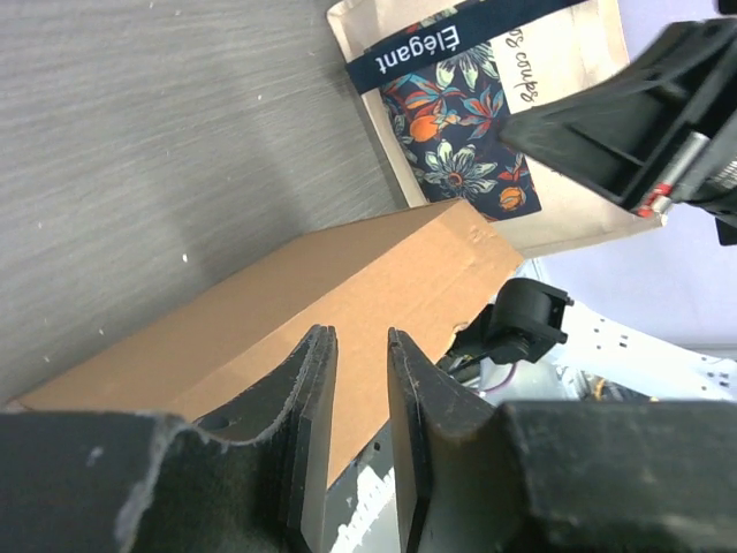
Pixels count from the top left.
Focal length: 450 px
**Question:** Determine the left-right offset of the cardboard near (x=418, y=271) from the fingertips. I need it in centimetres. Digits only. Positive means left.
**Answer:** -3.2

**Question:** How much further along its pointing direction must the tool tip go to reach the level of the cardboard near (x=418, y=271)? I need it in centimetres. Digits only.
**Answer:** 8.8

